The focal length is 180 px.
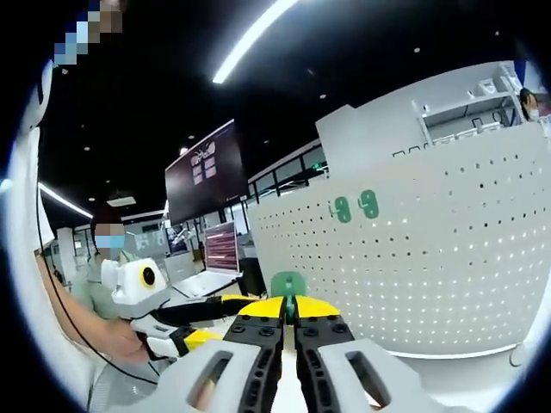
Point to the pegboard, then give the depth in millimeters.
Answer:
(413, 249), 215 millimeters

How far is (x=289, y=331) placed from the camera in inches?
17.32

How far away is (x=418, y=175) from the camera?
0.647 feet

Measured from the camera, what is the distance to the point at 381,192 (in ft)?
0.799

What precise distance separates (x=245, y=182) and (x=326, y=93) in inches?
95.46

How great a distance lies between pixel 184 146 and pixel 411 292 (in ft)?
11.516

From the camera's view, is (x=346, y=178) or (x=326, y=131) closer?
(x=346, y=178)

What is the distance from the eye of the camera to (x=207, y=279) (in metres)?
0.779

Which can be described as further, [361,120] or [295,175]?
[295,175]

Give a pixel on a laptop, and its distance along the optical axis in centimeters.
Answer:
(214, 262), 87.4 centimeters

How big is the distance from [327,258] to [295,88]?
254.2 centimetres

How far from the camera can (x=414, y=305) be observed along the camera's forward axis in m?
0.213

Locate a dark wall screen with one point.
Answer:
[205,172]

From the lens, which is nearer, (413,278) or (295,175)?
(413,278)

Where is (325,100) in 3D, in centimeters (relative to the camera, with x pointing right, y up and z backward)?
(61.0, 173.9, -242.5)

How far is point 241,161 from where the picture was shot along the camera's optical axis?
2.178 feet

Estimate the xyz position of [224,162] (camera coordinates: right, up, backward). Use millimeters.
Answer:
(-251, 201, -695)

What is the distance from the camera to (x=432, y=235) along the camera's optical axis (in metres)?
0.191

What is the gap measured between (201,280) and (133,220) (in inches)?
224.37

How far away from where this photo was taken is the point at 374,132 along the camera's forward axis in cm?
235.5
